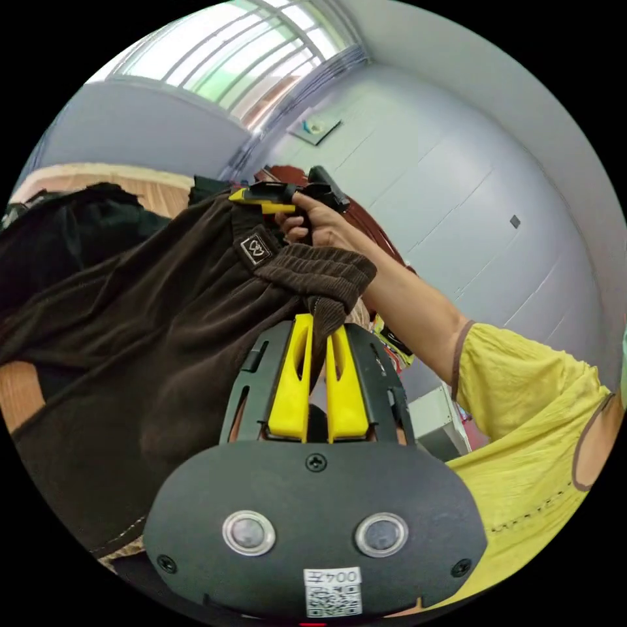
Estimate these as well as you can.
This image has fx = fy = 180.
Tell me if pixel (447, 262) is beyond 0.81m from the camera. Format: JSON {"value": true}
What's the difference between how far pixel (434, 194) is and how far pixel (432, 405) is from the camera? I need it in m. Format: JSON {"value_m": 0.2}
What's the length of the vector from pixel (354, 433) to pixel (434, 194)? I need it in m. Format: JSON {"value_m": 2.2}
I'd like the distance from the camera to pixel (399, 200). I need it in m. Format: JSON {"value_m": 1.5}
I want to know how far pixel (418, 371) is from the camera. I need it in m. Format: JSON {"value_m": 1.9}
